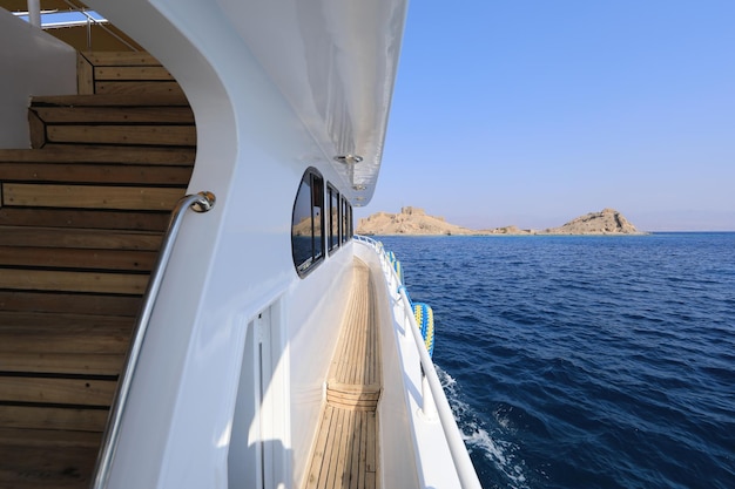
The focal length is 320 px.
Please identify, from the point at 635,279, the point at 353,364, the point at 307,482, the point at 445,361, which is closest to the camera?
the point at 307,482

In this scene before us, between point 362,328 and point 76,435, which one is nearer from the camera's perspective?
point 76,435

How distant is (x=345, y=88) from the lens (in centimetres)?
175

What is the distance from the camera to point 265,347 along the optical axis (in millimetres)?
1762

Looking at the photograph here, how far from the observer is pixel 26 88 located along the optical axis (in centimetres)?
207

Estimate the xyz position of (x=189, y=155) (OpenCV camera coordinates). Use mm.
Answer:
(-973, -488, 1756)

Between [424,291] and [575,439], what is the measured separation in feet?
39.1

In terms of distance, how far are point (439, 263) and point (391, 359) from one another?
2887cm

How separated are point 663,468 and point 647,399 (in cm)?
216

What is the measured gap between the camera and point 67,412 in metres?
1.20

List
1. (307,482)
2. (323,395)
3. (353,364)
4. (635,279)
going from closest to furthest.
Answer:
(307,482), (323,395), (353,364), (635,279)

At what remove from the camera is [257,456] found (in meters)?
1.70

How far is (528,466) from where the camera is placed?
4465 millimetres

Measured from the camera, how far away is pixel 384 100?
1.93 meters

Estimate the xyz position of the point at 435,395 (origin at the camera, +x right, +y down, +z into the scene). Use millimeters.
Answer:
(276, 620, 1313)

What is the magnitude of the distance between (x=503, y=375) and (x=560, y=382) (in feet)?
3.81

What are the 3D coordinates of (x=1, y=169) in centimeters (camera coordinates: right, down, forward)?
(-192, -40, 169)

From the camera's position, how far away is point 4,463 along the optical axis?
104 cm

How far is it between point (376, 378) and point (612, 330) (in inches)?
433

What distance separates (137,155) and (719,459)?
26.8 feet

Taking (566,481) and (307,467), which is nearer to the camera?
(307,467)

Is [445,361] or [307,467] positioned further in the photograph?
[445,361]

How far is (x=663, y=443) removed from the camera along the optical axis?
201 inches
